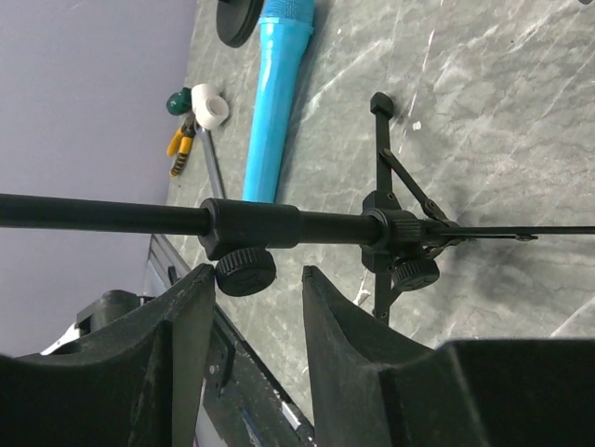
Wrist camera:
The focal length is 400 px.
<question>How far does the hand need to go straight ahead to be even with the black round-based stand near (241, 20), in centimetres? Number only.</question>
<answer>40.1</answer>
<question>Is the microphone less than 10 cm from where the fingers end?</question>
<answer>no</answer>
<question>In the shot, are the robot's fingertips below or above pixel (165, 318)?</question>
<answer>above</answer>
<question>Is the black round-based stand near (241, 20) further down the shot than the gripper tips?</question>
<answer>no</answer>
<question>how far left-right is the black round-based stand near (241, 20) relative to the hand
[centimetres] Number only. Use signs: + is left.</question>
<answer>+3.2</answer>
